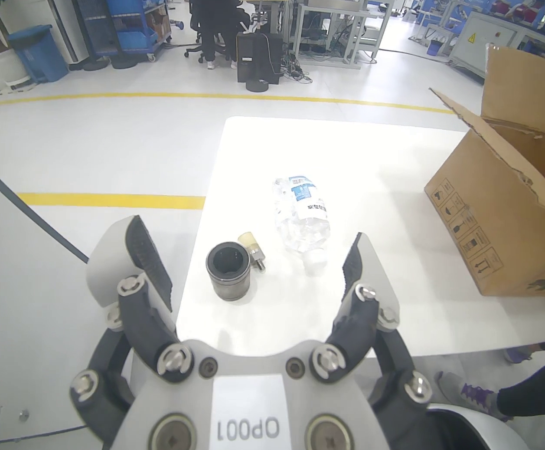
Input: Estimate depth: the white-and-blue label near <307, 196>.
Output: Around 0.33m.
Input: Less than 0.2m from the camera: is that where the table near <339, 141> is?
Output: No.
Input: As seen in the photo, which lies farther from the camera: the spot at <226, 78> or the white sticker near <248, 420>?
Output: The spot at <226, 78>.
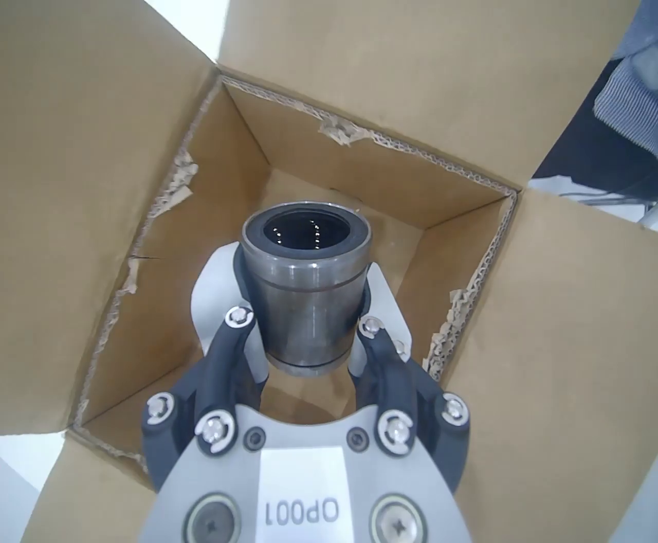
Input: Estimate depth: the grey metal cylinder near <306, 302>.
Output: Around 0.09m.
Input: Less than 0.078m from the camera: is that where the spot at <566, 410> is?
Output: No.
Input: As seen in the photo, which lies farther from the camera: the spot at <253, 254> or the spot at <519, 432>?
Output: The spot at <519, 432>.
